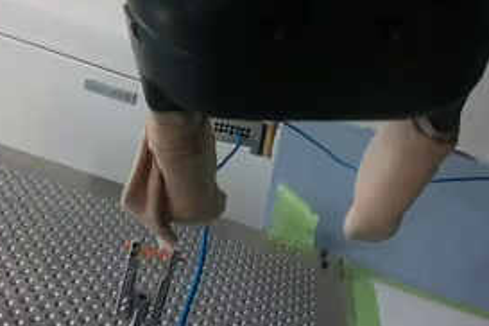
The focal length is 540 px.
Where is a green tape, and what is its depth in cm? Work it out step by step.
Location: (296, 219)
Opposite edges: (290, 245), (299, 197)
Apparent size = sqrt((299 - 290)^2 + (245 - 197)^2) = 49 px
Actual size ≈ 7.7 cm
Distance = focal length * actual size / apparent size = 540 * 7.7 / 49 = 84.9 cm
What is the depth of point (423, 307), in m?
0.760
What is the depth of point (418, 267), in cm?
85.4
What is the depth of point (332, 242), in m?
0.848
